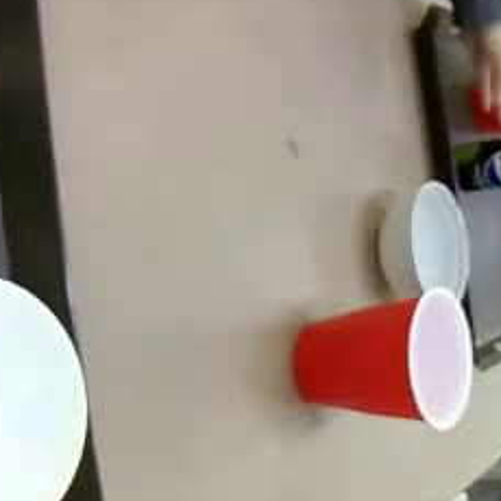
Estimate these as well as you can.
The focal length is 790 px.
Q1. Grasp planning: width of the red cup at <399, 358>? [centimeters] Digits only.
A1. 8.0

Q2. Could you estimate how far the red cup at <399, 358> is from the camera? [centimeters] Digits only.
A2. 52.4

